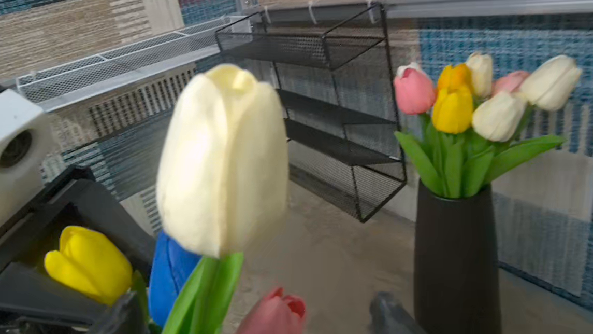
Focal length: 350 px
If you cut the photo vertically between the black vase and the white tulip at pixel column 549, row 85, would the white tulip at pixel column 549, row 85 be on the left-hand piece?
no
Suppose a cable pulls the yellow tulip at pixel column 90, row 264 and the black vase toward the lens at the same speed. Does the black vase arrive first?
no
In a horizontally flipped copy of this photo, which side would the black vase be on compared with the yellow tulip at pixel column 90, row 264, left or right?
left
Is it accurate to tell a viewer of this photo that the white tulip at pixel column 549, row 85 sits on the right side of the yellow tulip at pixel column 90, row 264?
yes
Would the yellow tulip at pixel column 90, row 264 lead if the yellow tulip at pixel column 90, row 264 and the white tulip at pixel column 549, row 85 got reeled in toward the camera together?
yes
